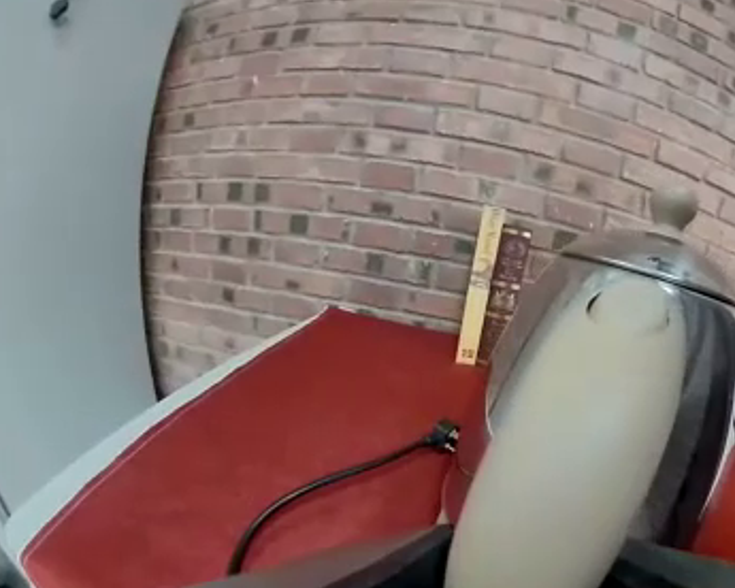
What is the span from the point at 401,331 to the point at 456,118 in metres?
0.416

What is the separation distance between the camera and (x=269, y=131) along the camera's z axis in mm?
717

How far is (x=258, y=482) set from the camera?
0.227 meters

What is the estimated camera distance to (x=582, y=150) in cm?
51.0

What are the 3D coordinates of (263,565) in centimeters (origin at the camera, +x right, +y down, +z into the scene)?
(-7.4, 14.9, 15.4)

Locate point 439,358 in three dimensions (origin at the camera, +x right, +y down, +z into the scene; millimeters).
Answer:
(109, 100, 490)

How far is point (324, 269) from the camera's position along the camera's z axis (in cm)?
71.5

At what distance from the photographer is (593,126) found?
0.496 meters

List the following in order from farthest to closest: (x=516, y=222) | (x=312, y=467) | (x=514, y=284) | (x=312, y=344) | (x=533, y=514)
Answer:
(x=516, y=222), (x=312, y=344), (x=514, y=284), (x=312, y=467), (x=533, y=514)

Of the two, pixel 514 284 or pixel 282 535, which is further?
pixel 514 284

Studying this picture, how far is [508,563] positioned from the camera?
46 millimetres

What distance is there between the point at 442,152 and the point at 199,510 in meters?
0.630

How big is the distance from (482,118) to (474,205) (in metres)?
0.168

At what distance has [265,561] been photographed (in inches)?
6.19

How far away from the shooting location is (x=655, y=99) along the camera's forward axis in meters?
0.441

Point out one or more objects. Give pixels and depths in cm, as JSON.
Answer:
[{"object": "cream handle", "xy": [569, 474], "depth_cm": 4.6}]

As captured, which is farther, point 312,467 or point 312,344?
point 312,344

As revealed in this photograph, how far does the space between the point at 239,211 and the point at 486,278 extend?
57.7cm
